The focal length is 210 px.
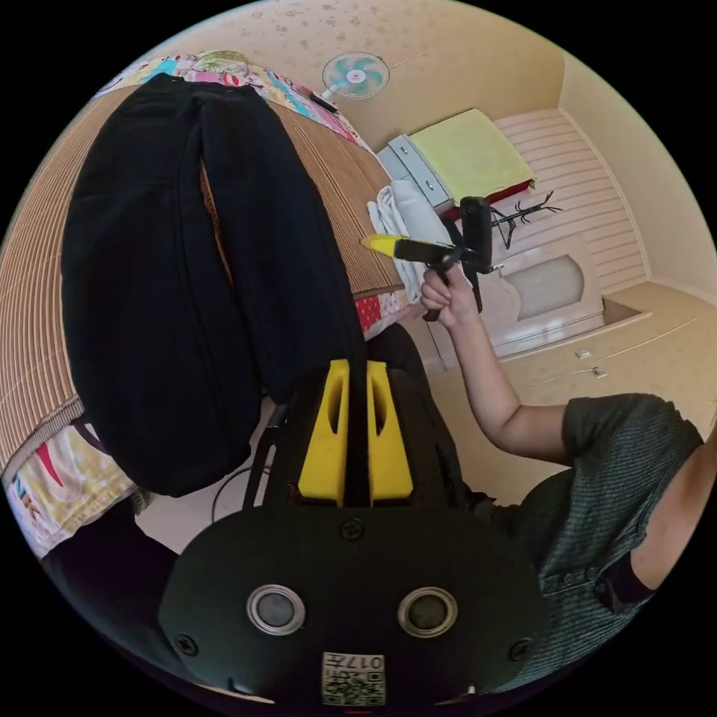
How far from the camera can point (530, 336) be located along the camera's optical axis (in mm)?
1793

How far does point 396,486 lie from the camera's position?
0.062 metres

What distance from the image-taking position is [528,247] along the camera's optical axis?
1429 mm

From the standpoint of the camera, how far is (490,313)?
6.213 ft

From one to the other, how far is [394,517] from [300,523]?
26mm

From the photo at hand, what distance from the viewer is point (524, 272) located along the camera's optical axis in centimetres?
156.4

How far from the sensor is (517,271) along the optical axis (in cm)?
158.7

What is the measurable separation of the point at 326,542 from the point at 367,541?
11 mm

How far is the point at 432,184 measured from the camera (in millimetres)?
1306

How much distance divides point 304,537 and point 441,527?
37mm

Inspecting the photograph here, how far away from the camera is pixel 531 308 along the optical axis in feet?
5.530

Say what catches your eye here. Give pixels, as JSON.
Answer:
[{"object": "fan", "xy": [355, 75]}]

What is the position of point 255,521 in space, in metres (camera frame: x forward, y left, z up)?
(0.045, 0.030, -0.044)

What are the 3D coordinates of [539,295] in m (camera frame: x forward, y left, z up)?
(1.587, -1.777, 0.704)
